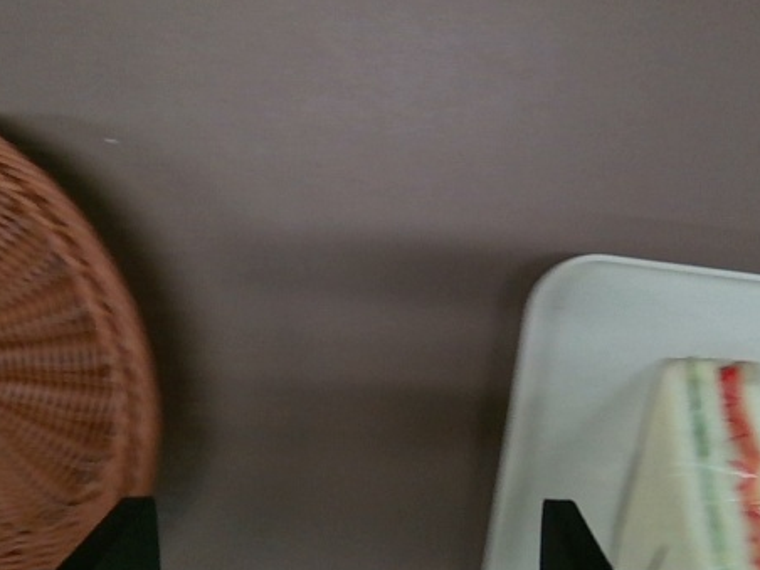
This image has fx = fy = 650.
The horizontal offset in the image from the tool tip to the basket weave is 7.9 inches to the left.
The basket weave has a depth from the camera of 14.0 inches.
